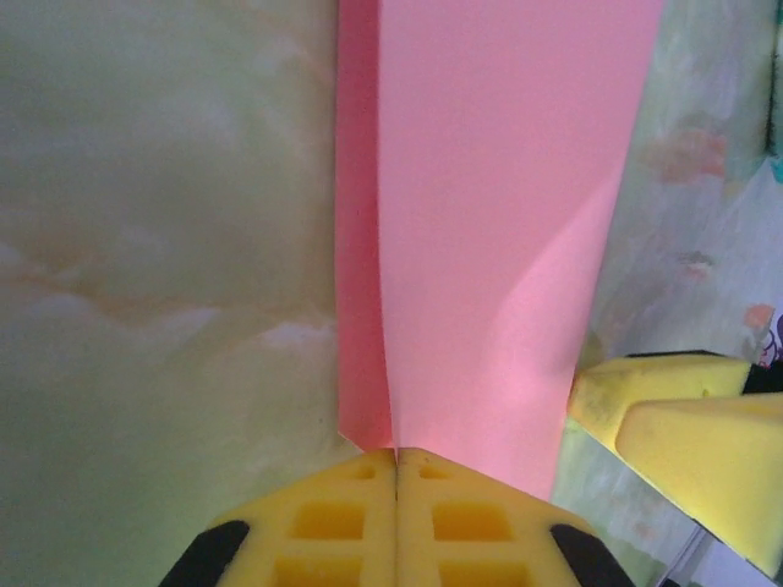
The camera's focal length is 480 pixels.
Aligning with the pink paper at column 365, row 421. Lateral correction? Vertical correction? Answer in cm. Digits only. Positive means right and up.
-0.6, +0.2

